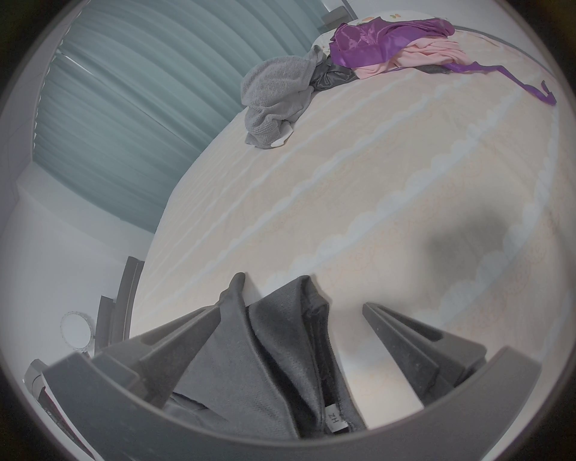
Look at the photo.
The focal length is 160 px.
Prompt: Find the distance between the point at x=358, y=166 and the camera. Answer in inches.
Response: 5.3 in

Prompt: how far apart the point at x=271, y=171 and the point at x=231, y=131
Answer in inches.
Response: 22.8 in

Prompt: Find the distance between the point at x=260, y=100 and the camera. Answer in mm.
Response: 222 mm

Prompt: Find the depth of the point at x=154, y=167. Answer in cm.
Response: 129.3 cm

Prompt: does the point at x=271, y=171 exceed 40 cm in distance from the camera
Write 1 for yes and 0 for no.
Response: 0

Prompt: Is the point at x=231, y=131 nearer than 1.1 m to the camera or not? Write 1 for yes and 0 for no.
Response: 1

